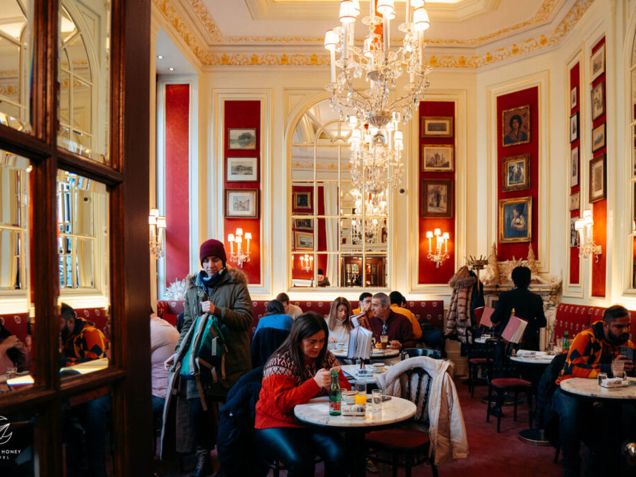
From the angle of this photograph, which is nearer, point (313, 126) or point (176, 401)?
point (176, 401)

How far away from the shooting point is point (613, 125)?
6671 mm

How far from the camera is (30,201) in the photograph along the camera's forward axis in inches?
31.6

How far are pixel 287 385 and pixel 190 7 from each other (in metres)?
6.65

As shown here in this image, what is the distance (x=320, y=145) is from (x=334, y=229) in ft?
5.01

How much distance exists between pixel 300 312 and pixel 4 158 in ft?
24.4

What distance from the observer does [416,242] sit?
9.75 m

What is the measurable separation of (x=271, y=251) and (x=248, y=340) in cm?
517

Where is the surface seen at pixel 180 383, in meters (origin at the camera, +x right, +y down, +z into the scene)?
(-1.04, 1.10, 4.31)

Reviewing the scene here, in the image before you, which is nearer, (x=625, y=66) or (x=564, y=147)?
(x=625, y=66)

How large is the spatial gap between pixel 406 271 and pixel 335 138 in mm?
2718

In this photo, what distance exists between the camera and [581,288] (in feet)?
25.2

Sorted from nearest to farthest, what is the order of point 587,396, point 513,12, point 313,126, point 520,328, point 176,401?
point 587,396 → point 176,401 → point 520,328 → point 513,12 → point 313,126

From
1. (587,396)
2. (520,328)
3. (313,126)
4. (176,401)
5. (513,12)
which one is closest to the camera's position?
(587,396)

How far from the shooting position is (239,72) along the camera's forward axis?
978 centimetres

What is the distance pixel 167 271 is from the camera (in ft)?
30.5

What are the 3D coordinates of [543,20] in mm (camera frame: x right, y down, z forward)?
(3409, -3298, 8600)

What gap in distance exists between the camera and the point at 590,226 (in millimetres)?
7214

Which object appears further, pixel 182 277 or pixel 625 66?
pixel 182 277

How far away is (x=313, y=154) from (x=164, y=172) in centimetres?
257

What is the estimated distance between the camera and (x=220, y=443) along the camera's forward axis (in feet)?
11.6

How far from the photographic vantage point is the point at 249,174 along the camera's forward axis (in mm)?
9756

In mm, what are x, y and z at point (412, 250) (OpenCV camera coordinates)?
(1619, 210, 9737)
